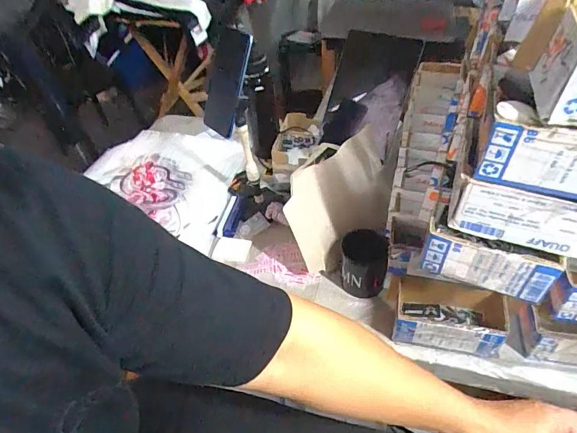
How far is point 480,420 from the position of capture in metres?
0.367

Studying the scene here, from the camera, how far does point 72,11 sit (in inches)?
74.33

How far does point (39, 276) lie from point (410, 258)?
1.572 feet

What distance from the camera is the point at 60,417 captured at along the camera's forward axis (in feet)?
0.731

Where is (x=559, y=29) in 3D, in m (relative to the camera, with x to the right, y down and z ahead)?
(0.241, -0.166, 0.331)

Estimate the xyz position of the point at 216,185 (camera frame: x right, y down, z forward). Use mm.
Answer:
(-178, -78, 975)

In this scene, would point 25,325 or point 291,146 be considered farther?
point 291,146

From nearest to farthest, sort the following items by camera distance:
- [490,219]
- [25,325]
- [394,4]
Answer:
[25,325]
[490,219]
[394,4]

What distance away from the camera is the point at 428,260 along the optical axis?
49.3 cm

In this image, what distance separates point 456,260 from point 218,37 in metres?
2.373

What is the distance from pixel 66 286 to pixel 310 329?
20.6 centimetres

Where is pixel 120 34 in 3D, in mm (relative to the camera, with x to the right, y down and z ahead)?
(-1031, -1123, 2432)

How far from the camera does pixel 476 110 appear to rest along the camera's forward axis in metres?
0.468

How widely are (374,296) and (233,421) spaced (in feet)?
1.173

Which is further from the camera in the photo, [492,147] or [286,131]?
[286,131]

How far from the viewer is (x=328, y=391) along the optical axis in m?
0.345

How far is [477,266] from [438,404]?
0.182 metres

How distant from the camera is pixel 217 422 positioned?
429 mm

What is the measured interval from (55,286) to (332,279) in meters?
0.572

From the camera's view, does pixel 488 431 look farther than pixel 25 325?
Yes

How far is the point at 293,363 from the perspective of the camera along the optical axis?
0.334 m

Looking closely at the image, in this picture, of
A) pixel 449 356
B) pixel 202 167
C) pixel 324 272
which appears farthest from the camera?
pixel 202 167

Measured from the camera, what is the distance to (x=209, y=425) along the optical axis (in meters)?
0.425
